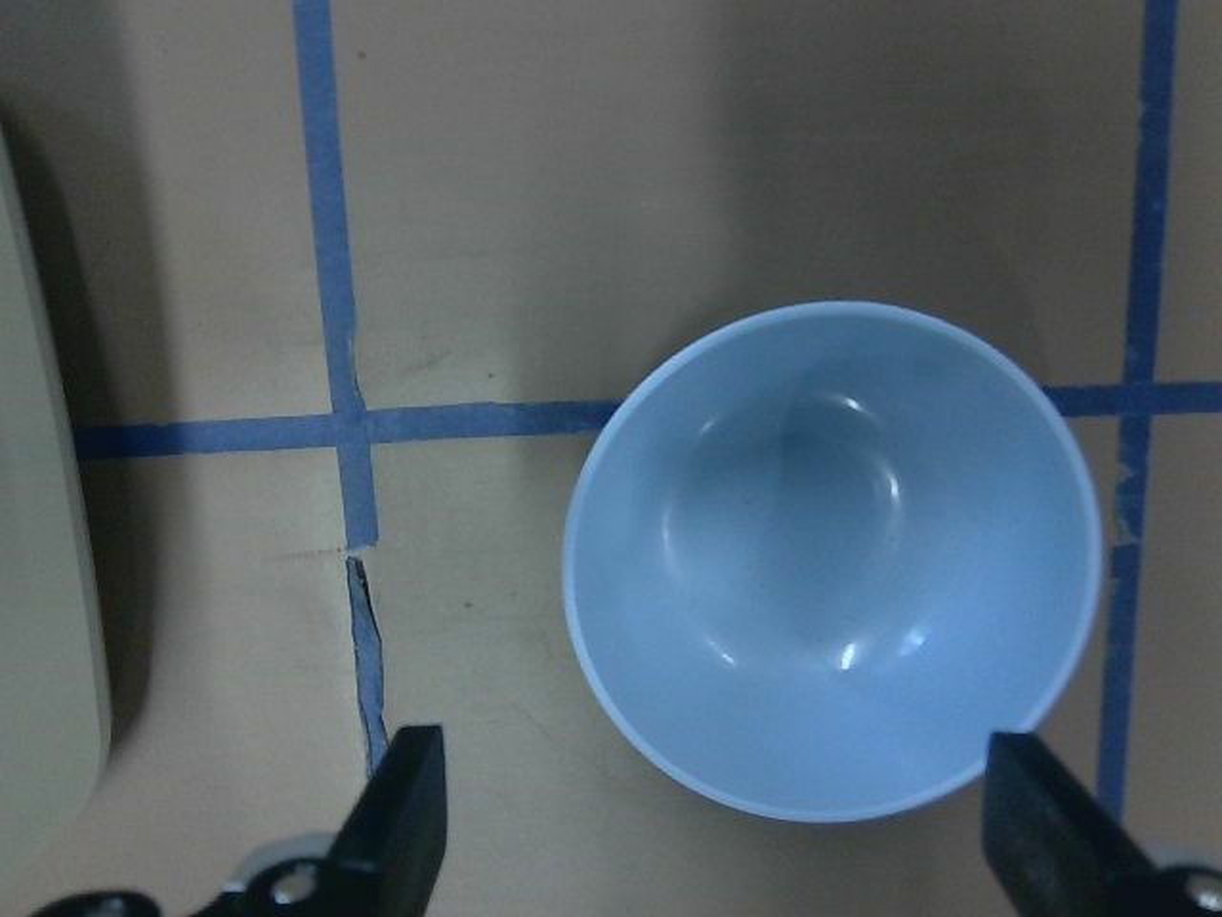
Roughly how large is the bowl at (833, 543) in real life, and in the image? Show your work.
Real span ≈ 13.7 cm
Edges: (564, 561), (1100, 561)
Apparent span = 1100 - 564 = 536 px
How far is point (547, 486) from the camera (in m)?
0.28
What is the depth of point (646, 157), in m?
0.26
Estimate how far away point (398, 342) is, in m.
0.27
